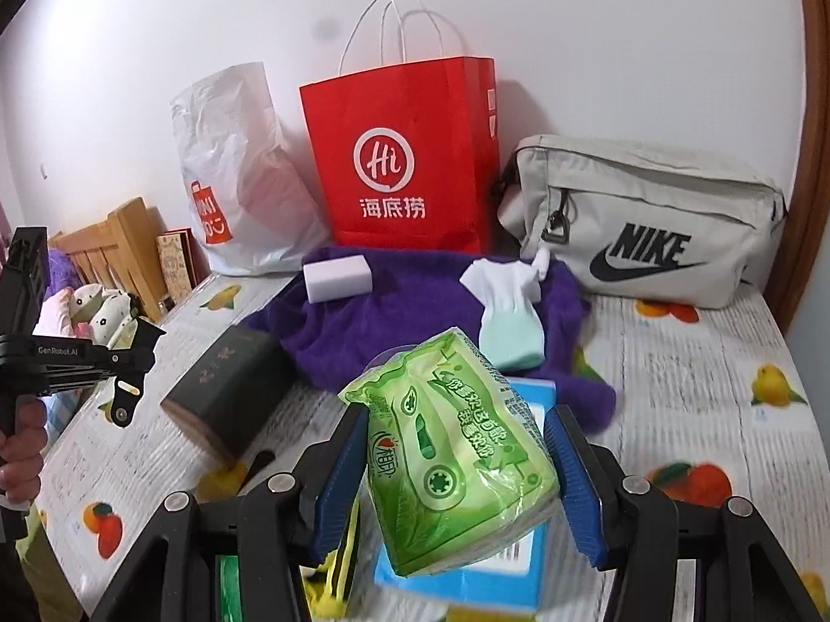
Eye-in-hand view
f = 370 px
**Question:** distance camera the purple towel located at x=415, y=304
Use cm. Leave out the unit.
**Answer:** 44.0

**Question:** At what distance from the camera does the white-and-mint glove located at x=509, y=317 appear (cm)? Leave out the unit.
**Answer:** 34.5

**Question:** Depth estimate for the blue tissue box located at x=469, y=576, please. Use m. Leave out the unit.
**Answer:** 0.159

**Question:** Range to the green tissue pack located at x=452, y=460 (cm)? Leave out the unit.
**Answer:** 10.0

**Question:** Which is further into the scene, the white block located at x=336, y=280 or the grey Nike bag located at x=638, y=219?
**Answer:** white block

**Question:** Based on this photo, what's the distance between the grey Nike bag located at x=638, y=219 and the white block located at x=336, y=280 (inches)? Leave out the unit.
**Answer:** 14.0

